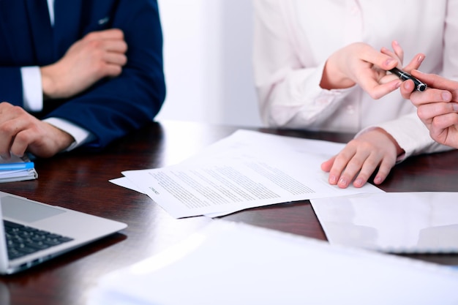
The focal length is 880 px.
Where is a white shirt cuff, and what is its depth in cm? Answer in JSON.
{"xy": [72, 131], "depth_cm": 142.7}
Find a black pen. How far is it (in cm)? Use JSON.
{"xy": [409, 77], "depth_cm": 128.1}
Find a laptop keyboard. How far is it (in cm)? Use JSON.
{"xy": [28, 239], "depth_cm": 102.9}
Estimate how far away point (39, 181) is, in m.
1.276
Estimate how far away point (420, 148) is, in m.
1.423
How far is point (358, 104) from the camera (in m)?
1.711
